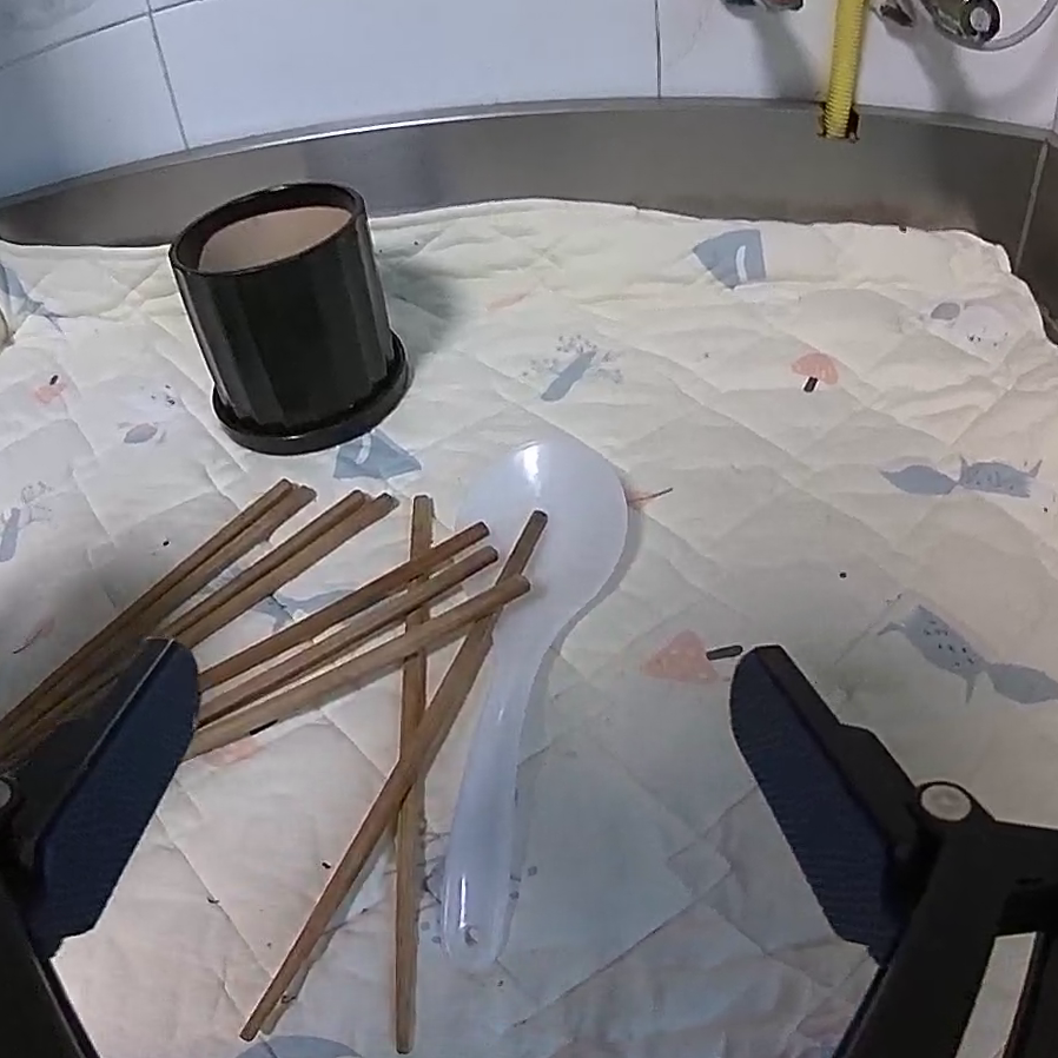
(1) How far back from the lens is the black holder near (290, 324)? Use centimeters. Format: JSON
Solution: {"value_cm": 33.0}
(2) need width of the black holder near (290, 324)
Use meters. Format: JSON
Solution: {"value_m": 0.098}
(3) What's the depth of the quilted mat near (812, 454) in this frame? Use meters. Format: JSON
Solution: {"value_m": 0.327}
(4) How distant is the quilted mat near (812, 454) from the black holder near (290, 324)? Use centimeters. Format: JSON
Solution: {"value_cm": 26.0}
